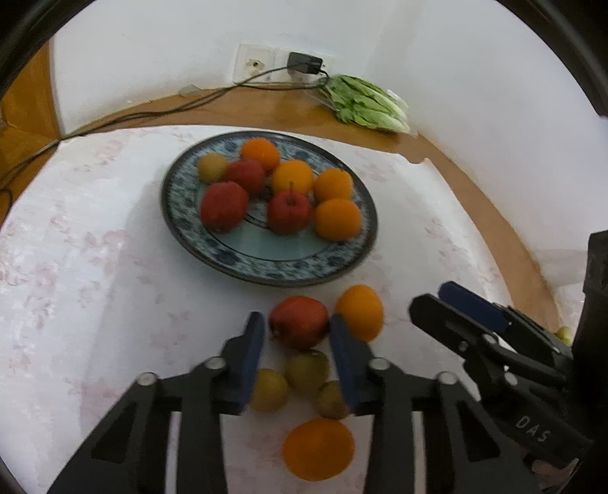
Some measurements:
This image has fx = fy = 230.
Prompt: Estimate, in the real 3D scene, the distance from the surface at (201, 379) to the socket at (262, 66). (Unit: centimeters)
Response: Straight line: 50.8 centimeters.

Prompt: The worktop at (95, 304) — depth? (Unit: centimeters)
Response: About 10.5 centimeters.

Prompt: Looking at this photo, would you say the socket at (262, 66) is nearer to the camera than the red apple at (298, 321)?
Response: No

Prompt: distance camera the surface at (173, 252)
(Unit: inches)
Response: 5.5 inches or so.

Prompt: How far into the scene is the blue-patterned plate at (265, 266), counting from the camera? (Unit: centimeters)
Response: 14.6 centimeters, roughly.

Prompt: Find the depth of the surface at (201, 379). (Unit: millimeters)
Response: 67 millimeters from the camera.

